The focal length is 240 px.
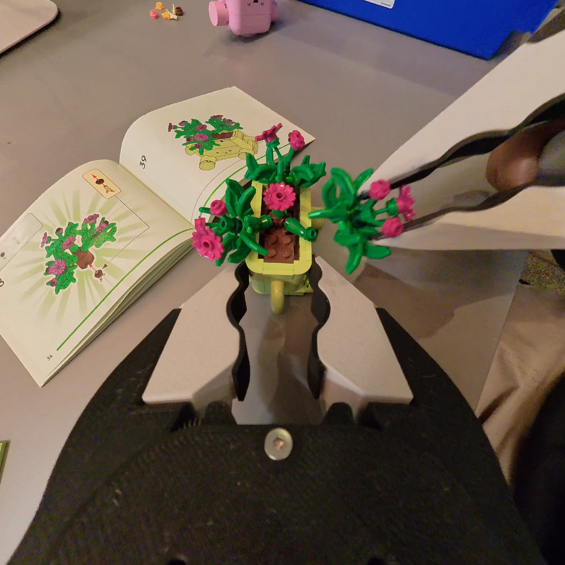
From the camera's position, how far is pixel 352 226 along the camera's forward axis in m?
0.101

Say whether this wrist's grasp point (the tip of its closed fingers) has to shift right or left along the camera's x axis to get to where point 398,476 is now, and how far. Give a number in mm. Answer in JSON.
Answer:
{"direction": "right", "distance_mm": 22}

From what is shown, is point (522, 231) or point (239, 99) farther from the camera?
point (239, 99)

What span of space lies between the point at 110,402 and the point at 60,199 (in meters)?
0.181

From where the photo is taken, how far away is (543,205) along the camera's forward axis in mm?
78

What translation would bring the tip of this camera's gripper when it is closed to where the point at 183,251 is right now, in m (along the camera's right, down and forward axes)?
(-0.071, -0.008, 0.017)

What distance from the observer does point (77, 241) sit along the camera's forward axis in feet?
0.530

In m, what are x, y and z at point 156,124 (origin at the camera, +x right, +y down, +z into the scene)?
(-0.099, -0.124, 0.186)

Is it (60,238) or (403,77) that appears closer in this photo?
(60,238)

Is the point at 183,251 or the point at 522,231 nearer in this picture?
the point at 522,231

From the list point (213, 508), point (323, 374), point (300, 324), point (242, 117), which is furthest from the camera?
point (242, 117)

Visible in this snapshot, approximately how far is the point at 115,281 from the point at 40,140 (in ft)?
0.571

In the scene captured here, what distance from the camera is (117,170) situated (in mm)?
185

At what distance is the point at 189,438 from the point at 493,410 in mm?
235

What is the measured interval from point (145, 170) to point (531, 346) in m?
0.337

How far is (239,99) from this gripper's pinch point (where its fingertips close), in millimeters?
177

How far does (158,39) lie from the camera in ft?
0.840

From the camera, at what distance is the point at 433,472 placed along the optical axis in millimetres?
46

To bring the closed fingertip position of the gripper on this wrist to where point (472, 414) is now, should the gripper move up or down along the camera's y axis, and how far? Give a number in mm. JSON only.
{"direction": "down", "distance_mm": 48}

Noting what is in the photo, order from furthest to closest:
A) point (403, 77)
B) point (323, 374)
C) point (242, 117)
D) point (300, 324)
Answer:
point (403, 77) > point (242, 117) > point (300, 324) > point (323, 374)

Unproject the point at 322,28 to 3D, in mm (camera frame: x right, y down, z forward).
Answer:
(44, -280, 261)

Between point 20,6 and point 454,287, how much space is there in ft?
1.747

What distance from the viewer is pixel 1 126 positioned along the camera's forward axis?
215mm

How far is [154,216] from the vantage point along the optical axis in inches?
6.63

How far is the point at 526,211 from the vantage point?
0.259 ft

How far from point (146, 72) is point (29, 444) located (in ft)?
1.051

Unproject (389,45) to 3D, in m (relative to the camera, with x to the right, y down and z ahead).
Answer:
(0.114, -0.251, 0.251)
